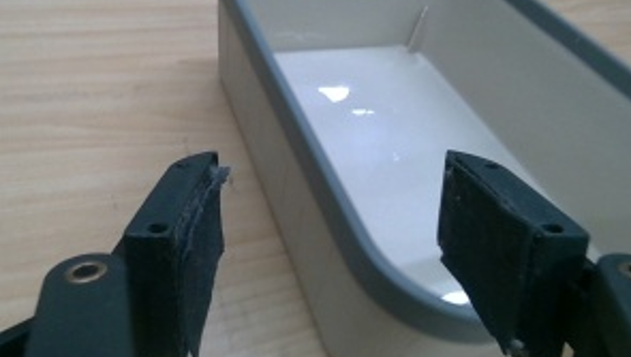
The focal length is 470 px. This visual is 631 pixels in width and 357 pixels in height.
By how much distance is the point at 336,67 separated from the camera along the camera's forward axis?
35.6 centimetres

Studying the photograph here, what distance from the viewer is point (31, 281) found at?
0.201 meters

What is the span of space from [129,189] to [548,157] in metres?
0.251

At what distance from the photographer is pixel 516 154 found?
1.043ft

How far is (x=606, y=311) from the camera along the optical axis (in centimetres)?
6.4

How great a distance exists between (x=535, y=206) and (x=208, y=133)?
232mm

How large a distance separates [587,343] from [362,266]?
7.5 centimetres

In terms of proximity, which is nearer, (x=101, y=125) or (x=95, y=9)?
(x=101, y=125)

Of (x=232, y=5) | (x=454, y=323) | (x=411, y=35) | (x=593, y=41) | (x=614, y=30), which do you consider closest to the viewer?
(x=454, y=323)

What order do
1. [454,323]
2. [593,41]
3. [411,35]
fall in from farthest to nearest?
[411,35] → [593,41] → [454,323]

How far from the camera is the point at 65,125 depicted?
266 mm

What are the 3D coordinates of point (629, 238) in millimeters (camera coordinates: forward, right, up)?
(258, 166, -32)

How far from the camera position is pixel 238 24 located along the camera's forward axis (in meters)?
0.228

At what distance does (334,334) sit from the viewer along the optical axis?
0.194 metres

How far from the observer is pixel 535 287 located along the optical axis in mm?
75

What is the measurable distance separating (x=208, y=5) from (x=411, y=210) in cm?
25.1

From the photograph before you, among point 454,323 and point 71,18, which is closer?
point 454,323

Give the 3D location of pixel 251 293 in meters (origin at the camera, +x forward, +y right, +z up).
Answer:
(0.220, -0.031, -0.054)

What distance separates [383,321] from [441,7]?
285 millimetres

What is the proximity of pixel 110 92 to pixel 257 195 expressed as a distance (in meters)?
0.125

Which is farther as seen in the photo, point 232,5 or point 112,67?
point 112,67

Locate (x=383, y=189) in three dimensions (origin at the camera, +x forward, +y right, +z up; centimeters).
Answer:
(28.1, 4.0, -0.6)

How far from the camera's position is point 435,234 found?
0.869 ft
